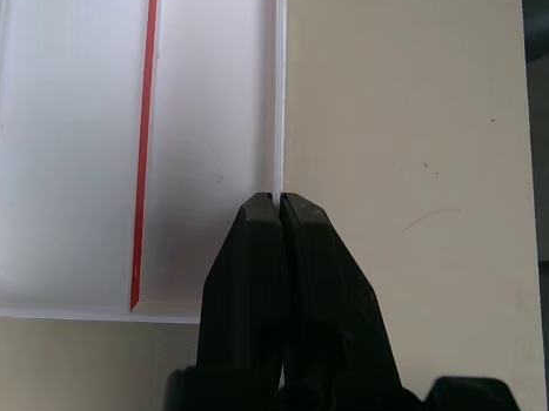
Does the surface at [263, 82] sit beyond the 3 in mark from the camera?
yes

Would the surface at [256, 113] be more than 6.7 in from the camera in this shot?
no

From this vantage point, how far off is the surface at [234, 303], in inches?
About 3.2 in.

Please compute the straight-line distance between the surface at [186, 297] and the surface at [25, 248]. Measure in inches.
I'd say 1.8 in.

I'd like the distance from the camera to the surface at [178, 264]. Measure in inches.
4.9 in from the camera.

is the surface at [24, 9] closer than 3 in to the camera
no

